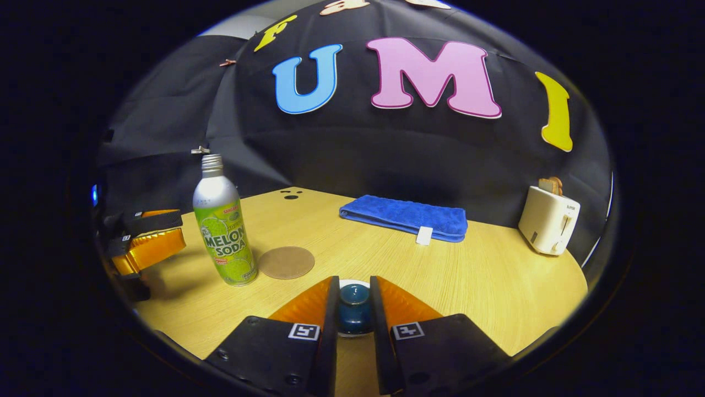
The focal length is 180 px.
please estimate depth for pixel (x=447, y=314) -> Approximately 15.8 cm.
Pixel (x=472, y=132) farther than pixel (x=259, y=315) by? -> Roughly 20.0 cm farther from the camera.
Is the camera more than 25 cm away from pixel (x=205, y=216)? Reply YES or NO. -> NO
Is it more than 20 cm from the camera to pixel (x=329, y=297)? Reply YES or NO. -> NO
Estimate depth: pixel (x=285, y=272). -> About 23.3 cm from the camera.
